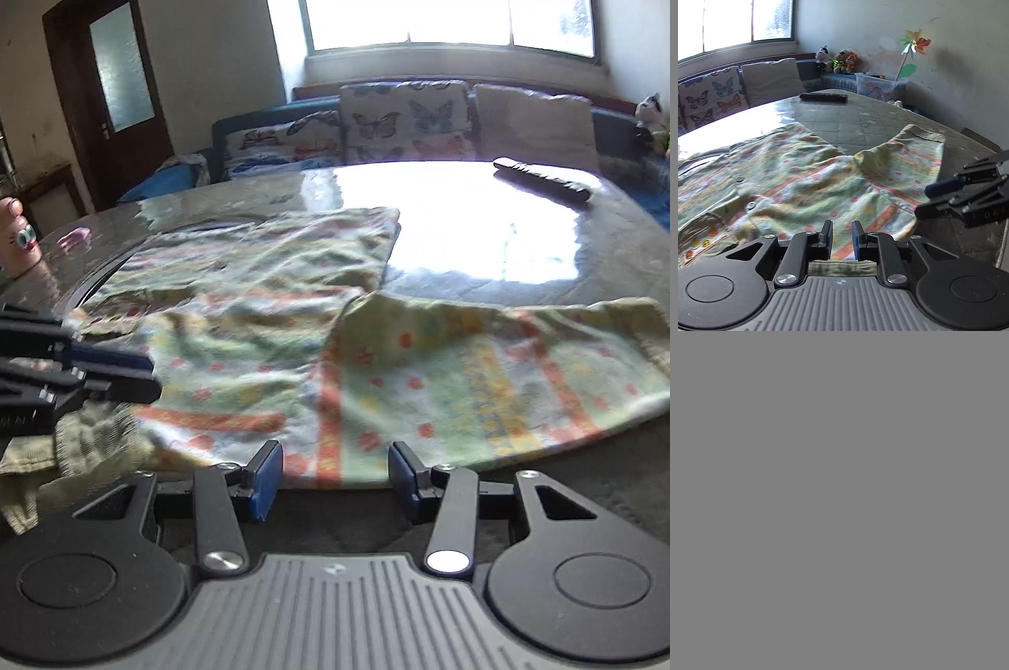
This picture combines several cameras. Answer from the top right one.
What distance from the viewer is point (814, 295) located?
48 mm

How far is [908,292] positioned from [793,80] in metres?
2.040

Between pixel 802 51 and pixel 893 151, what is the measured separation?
2.799 meters

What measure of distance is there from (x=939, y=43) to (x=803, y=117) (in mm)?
1482

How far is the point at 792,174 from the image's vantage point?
0.888 ft

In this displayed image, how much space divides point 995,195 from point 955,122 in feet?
5.188

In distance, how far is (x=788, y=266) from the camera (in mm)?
66

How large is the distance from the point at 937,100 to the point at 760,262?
1746mm

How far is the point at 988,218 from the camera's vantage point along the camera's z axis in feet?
0.389

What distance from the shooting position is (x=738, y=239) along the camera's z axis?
174 millimetres

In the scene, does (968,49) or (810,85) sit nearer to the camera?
(968,49)

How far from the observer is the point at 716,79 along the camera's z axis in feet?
4.174

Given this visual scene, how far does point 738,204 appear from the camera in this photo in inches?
8.60

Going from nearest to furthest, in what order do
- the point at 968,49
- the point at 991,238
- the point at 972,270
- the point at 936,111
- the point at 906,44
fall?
1. the point at 972,270
2. the point at 991,238
3. the point at 968,49
4. the point at 906,44
5. the point at 936,111

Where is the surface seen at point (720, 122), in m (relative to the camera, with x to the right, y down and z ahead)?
(-0.358, -0.133, 0.462)

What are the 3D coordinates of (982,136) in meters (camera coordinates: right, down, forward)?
(1.160, -0.264, 1.255)

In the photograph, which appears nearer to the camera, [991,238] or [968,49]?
[991,238]

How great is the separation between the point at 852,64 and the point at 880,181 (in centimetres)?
198.4

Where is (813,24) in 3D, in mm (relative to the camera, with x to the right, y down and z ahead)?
(-415, -1980, 2074)

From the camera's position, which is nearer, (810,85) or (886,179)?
(886,179)

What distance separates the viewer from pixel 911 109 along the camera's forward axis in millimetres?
1510

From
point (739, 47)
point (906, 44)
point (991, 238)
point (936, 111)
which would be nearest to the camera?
point (991, 238)

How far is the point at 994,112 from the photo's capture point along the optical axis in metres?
1.111
